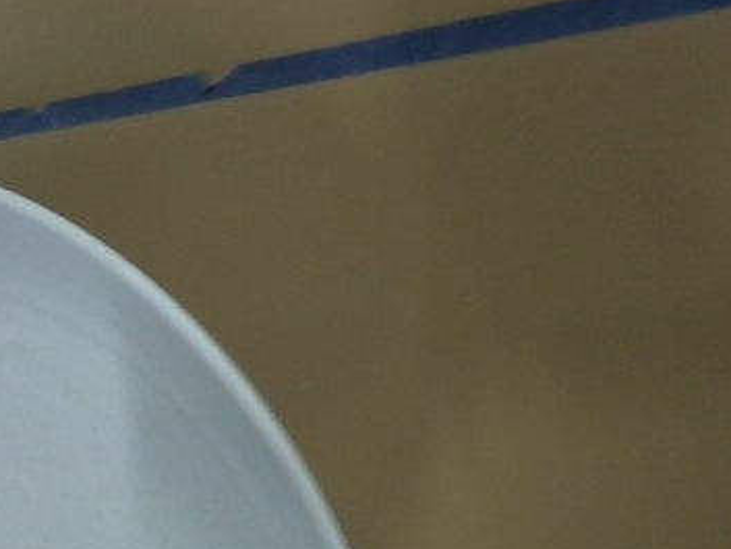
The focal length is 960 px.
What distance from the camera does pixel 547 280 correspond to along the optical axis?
26.9 centimetres

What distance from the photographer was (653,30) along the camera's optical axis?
256 mm

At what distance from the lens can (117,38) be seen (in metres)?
0.328

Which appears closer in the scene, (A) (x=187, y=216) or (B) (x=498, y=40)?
(B) (x=498, y=40)

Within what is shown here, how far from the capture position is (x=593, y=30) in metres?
0.263

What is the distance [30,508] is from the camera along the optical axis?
178 millimetres

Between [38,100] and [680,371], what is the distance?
236 millimetres

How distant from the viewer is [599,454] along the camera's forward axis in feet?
0.865

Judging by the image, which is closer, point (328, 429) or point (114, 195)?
point (328, 429)

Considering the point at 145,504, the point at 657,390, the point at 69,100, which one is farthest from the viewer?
the point at 69,100

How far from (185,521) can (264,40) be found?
0.583 feet

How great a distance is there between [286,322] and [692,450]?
4.93 inches

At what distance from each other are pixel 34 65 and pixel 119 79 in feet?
0.128

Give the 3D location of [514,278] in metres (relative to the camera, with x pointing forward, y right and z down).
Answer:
(0.272, 0.042, 0.001)

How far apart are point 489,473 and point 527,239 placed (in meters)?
0.068

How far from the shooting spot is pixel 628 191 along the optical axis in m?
0.259

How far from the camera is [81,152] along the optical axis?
0.335 metres

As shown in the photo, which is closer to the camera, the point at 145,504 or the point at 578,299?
the point at 145,504

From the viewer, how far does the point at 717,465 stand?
0.251 metres

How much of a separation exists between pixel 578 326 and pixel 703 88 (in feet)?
0.227

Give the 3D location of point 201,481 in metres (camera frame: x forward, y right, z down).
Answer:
(0.172, -0.030, 0.038)

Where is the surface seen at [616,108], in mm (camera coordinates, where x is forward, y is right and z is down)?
(261, 66, -44)

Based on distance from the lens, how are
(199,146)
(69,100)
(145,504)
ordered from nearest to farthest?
(145,504)
(199,146)
(69,100)
